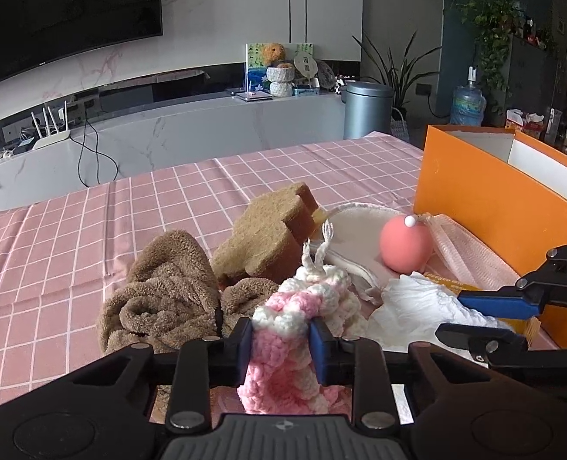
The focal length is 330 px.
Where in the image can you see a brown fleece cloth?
(161,297)

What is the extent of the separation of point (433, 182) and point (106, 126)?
1.419m

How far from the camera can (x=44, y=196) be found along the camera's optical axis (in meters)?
1.239

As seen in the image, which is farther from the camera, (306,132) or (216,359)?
(306,132)

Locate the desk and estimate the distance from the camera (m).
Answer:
(65,253), 0.327 m

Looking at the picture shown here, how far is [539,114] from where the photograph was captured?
93.05 inches

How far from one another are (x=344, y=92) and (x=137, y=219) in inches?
57.48

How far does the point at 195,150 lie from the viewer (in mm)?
1486

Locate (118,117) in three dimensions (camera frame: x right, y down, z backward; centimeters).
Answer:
(-79.9, -56.0, -137.3)

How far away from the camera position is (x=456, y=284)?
24.0cm

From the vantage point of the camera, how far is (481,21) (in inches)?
70.00

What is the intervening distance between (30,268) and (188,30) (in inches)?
60.06

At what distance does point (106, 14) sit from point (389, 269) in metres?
1.599

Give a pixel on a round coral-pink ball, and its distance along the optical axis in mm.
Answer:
(407, 245), 267 mm

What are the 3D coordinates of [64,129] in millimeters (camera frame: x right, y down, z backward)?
(-1083, -513, -1289)

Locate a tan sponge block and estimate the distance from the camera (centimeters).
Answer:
(265, 236), 25.3 centimeters

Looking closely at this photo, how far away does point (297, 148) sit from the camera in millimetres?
594

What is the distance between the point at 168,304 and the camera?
0.194 meters

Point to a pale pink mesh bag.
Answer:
[470, 249]

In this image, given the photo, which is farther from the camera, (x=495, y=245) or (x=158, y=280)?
(x=495, y=245)

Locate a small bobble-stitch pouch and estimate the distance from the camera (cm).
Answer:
[304, 332], 13.2 cm

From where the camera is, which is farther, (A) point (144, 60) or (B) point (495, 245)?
(A) point (144, 60)

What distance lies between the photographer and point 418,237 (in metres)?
0.267
